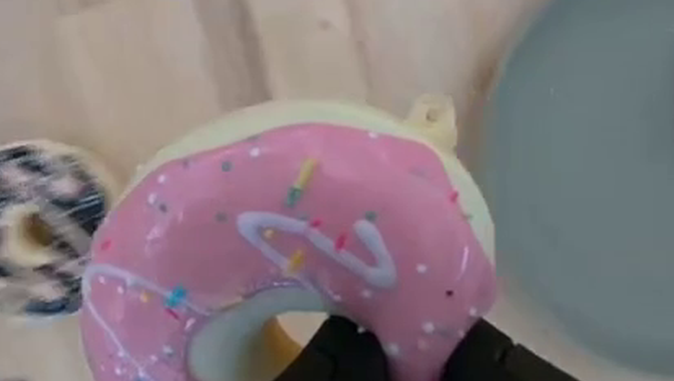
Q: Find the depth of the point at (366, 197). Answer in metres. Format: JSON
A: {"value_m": 0.077}
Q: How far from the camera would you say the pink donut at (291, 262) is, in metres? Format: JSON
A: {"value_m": 0.081}
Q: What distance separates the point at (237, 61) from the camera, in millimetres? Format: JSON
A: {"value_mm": 251}
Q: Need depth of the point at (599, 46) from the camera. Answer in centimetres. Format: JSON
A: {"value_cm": 24.0}
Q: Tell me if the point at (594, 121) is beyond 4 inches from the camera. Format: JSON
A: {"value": true}
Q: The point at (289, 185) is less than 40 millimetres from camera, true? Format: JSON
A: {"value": false}
